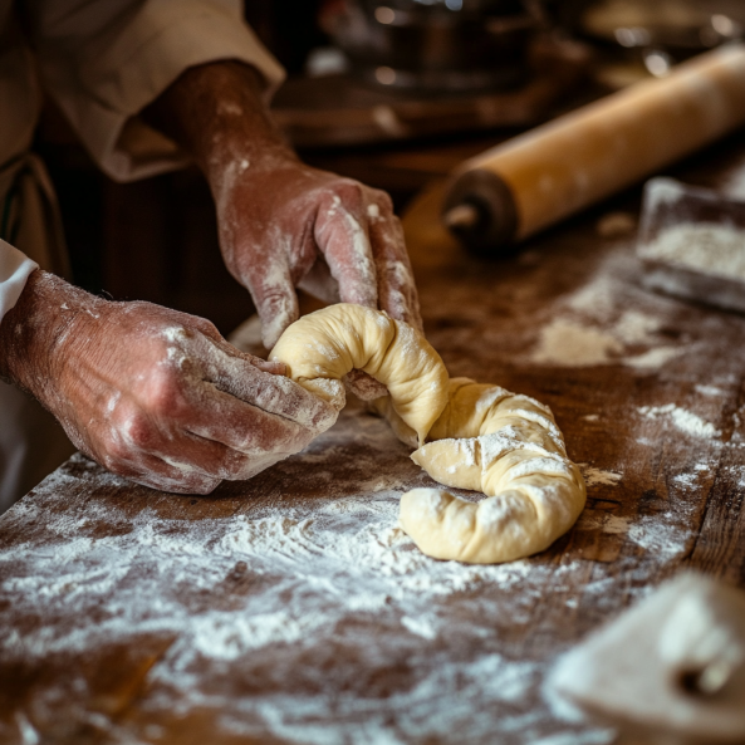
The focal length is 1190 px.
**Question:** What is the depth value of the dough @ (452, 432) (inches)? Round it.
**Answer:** 29 in

